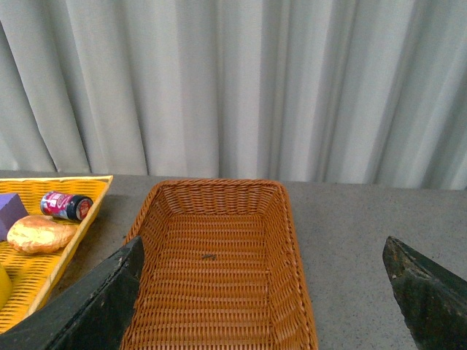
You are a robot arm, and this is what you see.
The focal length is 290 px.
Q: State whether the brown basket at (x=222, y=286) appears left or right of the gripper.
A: left
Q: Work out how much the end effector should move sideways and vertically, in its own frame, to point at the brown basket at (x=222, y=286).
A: 2.4 cm left, 26.5 cm down
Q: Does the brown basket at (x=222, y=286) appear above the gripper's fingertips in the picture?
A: no
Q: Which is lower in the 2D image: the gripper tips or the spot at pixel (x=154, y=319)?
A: the spot at pixel (x=154, y=319)
